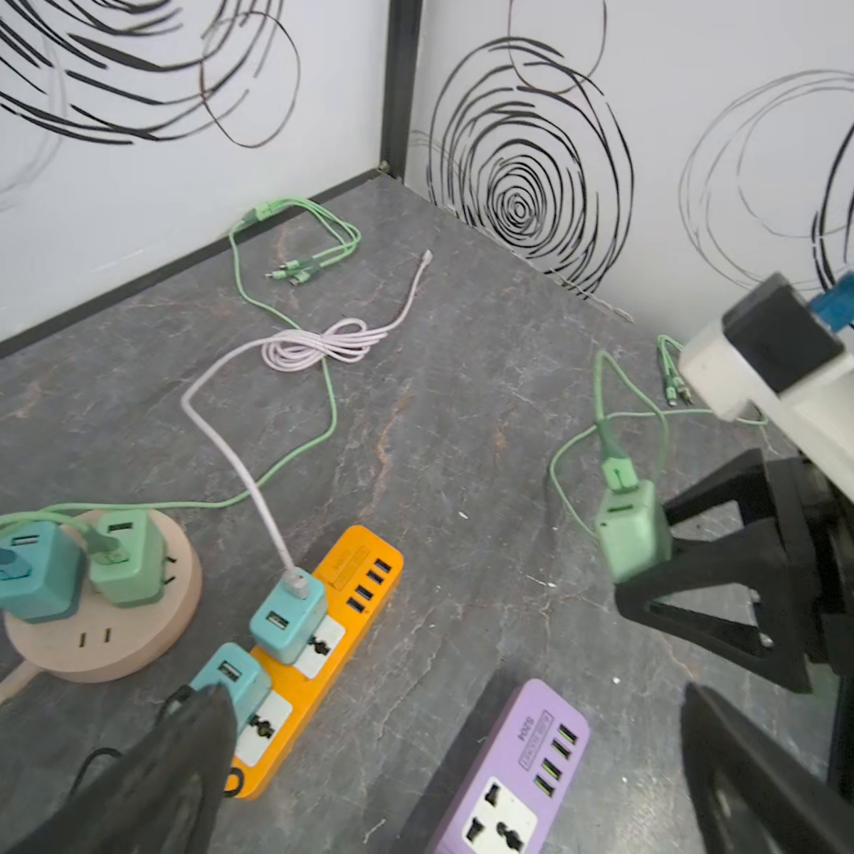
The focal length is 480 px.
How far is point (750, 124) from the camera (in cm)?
46.7
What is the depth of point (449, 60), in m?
0.61
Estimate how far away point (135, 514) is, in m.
0.28
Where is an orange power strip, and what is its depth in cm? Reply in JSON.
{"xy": [359, 567], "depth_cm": 33.5}
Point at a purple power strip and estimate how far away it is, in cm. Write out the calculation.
Position in the image: (502, 813)
Opposite edges: (478, 762), (559, 806)
Span in pixels = √((559 − 478)² + (806 − 762)²) = 92 px
True span ≈ 5.3 cm
Depth = focal length × true span ÷ span in pixels = 480 × 5.3 ÷ 92 = 27.7 cm
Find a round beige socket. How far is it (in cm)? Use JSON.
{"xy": [99, 645], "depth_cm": 28.1}
